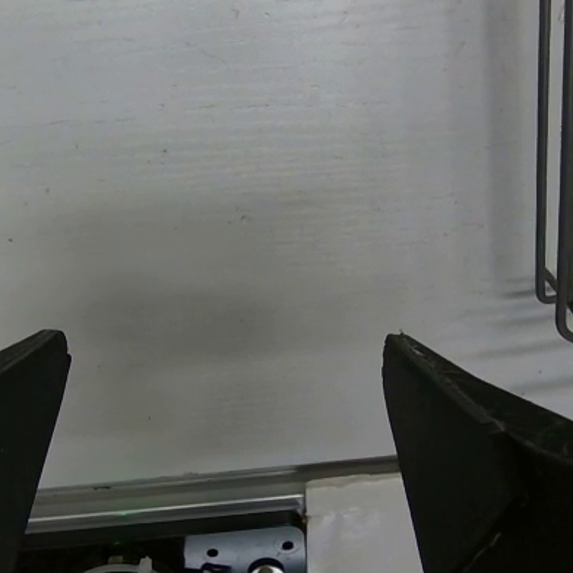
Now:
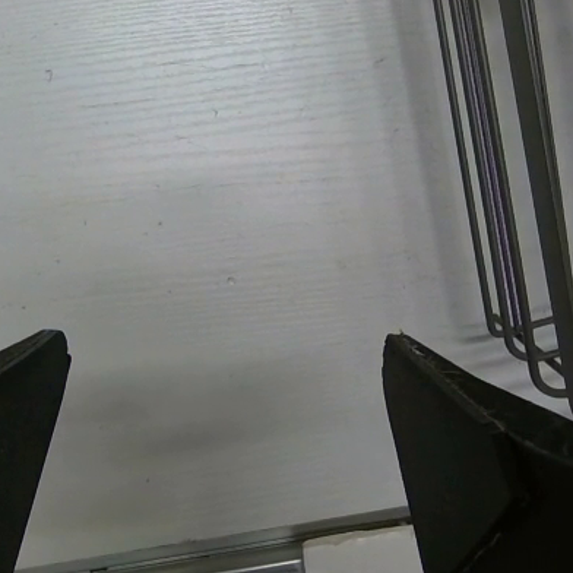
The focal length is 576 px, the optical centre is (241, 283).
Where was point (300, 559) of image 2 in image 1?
[302, 494]
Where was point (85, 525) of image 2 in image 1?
[86, 455]
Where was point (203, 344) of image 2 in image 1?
[212, 286]
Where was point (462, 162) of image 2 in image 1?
[538, 89]
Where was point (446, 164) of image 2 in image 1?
[518, 90]
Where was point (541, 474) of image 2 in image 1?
on the gripper
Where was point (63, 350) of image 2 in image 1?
on the gripper
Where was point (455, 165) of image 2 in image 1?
[529, 93]
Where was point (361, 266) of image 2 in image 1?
[399, 209]
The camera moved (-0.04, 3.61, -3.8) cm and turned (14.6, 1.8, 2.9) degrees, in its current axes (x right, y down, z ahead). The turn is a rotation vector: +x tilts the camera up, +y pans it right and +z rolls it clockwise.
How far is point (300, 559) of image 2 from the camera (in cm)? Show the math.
Same point in image 1: (302, 494)
Lens distortion: small
With the camera's turn undone = (302, 494) rotated by (-14.6, -1.8, -2.9) degrees = (307, 677)
Shift in y = 677 - 559 = 118 px
Pixels from centre = 677 - 283 = 394 px
Depth = (focal length × move down - pixels from centre × move ahead) / shift = (576 × 3.61 - 394 × (-3.8)) / 118 = (2079.36 - (-1497.2)) / 118 = 3576.56 / 118 = 30.3 cm
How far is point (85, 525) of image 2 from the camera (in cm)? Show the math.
Same point in image 1: (86, 455)
Lens distortion: small
With the camera's turn undone = (86, 455) rotated by (-14.6, -1.8, -2.9) degrees = (60, 645)
Shift in y = 645 - 525 = 120 px
Pixels from centre = 645 - 283 = 362 px
Depth = (focal length × move down - pixels from centre × move ahead) / shift = (576 × 3.61 - 362 × (-3.8)) / 120 = (2079.36 - (-1375.6)) / 120 = 3454.96 / 120 = 28.8 cm
